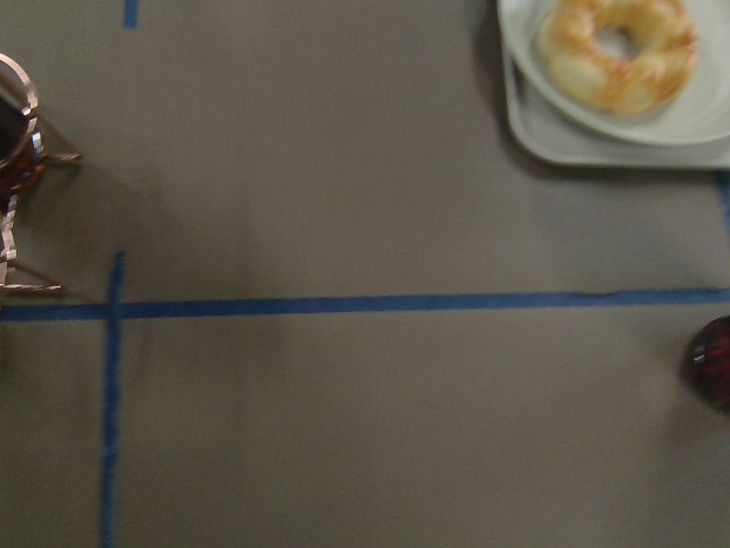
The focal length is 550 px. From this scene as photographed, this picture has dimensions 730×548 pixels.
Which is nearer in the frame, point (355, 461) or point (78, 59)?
point (355, 461)

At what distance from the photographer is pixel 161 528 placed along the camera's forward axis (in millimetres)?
325

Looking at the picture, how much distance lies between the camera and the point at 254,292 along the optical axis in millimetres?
346

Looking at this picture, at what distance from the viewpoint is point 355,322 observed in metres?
0.34

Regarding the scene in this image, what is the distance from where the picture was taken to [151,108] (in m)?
0.36

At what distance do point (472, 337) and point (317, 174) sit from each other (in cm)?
14.4

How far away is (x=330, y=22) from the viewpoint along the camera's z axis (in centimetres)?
37.0

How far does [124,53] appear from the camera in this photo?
0.37 metres

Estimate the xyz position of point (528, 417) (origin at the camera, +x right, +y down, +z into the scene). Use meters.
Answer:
(0.102, 0.089, 0.340)

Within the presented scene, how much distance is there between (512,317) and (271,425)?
0.16 m

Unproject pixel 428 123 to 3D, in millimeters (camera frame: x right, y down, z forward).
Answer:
(42, -98, 358)

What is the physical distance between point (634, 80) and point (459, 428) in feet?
0.83

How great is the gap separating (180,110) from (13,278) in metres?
0.15

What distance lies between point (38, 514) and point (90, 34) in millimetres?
310

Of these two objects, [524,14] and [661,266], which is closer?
[661,266]

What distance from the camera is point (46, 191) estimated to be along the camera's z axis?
35.2 cm

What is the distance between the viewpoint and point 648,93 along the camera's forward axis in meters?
0.36

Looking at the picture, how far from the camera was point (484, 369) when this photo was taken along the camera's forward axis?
336mm

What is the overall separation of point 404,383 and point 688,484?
7.33 inches

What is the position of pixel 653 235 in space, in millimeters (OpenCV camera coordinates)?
(185, -25, 351)
